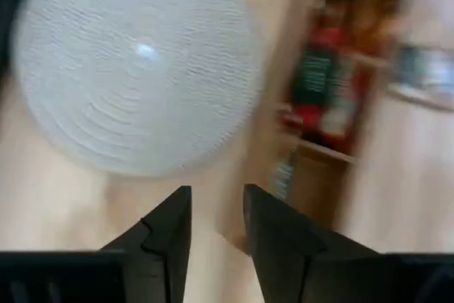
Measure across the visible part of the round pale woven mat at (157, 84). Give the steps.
Physical size: about 18.1 cm
Edges: (22, 84), (258, 84)
Size in the image = 258 - 22 = 236 px
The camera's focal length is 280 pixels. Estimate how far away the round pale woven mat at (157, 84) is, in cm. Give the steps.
Distance from the camera = focal length * physical size / size in the image = 280 * 18.1 / 236 = 21.5 cm
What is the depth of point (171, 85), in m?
0.219
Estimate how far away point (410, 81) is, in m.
0.250
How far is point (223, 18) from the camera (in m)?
0.228
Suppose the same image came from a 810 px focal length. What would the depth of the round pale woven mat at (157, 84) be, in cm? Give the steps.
Distance from the camera = focal length * physical size / size in the image = 810 * 18.1 / 236 = 62.1 cm
